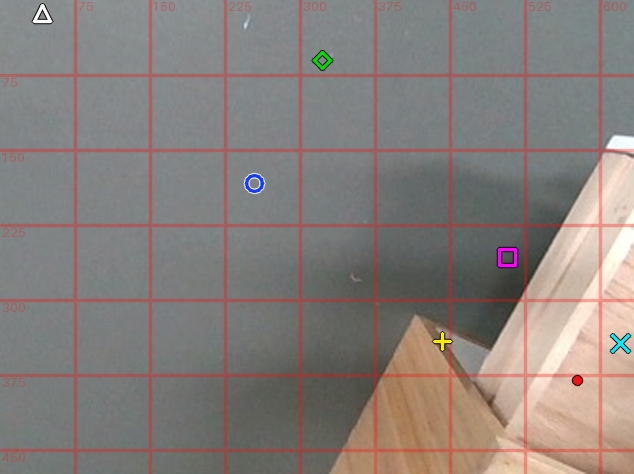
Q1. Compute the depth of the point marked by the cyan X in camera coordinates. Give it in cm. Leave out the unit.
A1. 46.4

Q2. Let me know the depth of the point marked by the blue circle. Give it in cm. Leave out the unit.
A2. 55.4

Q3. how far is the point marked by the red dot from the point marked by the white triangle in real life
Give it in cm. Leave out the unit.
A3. 43.7

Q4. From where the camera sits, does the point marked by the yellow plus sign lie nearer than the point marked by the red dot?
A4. no

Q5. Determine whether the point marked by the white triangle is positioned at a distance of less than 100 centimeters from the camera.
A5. yes

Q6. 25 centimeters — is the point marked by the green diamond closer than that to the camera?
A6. no

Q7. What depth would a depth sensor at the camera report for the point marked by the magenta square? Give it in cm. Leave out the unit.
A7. 58.2

